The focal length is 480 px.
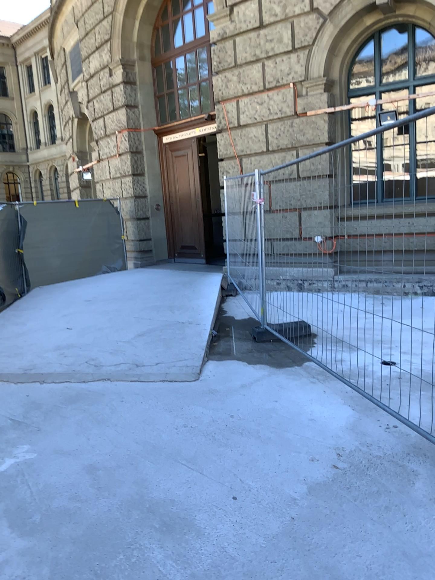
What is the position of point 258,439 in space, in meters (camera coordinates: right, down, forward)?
(0.26, 0.98, 3.14)

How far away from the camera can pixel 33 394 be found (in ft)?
13.8

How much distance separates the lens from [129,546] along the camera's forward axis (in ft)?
7.06

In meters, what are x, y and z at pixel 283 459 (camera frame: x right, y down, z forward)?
(0.38, 1.01, 2.85)

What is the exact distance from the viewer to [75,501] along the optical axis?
2533 mm

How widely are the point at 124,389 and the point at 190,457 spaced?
1458mm

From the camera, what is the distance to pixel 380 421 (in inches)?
132

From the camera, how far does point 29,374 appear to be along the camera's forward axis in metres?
4.75

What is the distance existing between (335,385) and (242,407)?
3.10ft

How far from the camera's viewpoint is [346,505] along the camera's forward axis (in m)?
2.39

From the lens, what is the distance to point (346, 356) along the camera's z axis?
4.78m

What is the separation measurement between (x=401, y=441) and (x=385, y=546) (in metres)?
1.03

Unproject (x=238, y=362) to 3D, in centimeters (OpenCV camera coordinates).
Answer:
(20, 74, 486)

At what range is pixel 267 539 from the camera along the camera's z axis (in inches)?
85.1

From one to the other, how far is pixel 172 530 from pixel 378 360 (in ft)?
9.19

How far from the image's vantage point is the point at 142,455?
118 inches

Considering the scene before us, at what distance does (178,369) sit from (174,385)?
1.16 ft
